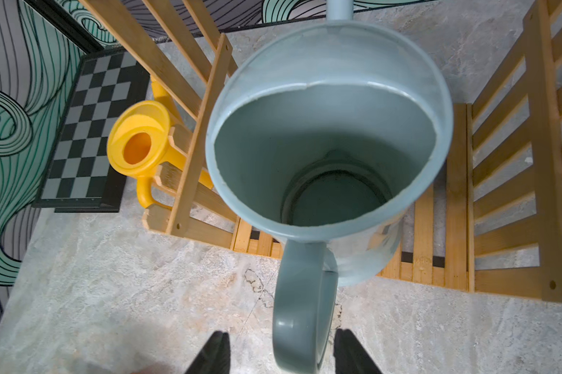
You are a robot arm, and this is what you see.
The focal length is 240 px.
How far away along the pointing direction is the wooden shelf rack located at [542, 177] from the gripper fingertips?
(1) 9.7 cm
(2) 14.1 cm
(1)
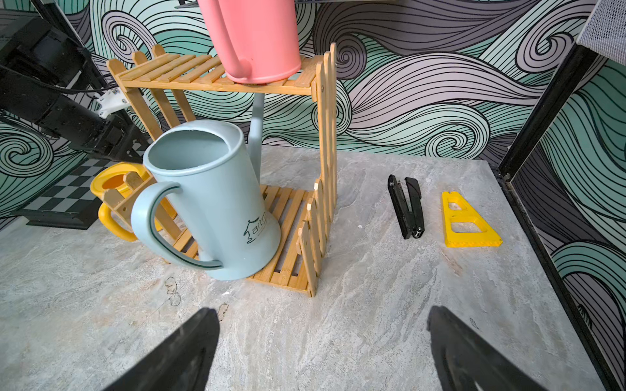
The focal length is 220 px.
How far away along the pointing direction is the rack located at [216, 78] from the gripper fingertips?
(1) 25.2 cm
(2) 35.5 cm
(1)
